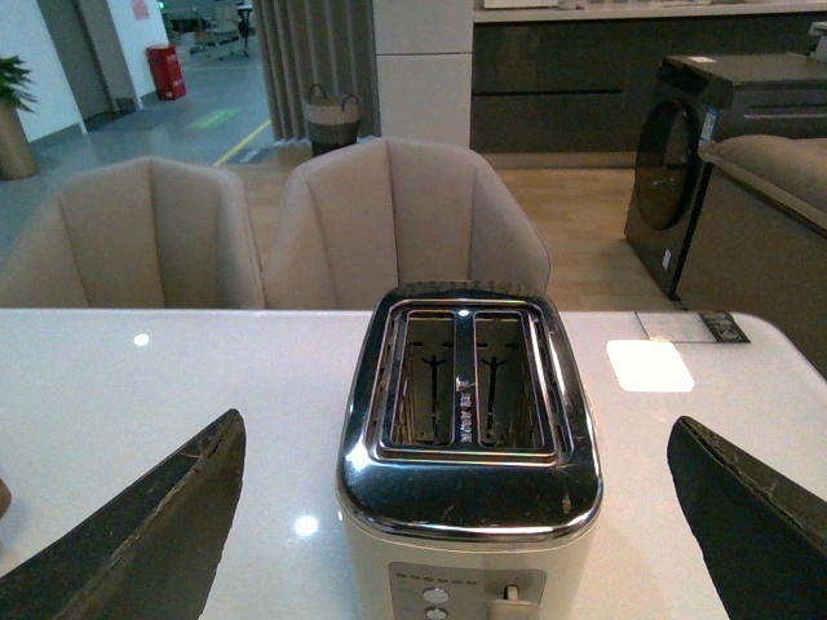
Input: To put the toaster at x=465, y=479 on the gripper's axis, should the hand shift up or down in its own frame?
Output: Down.
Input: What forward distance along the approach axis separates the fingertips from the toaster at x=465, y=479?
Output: 4.8 in.
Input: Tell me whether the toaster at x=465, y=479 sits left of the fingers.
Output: No.
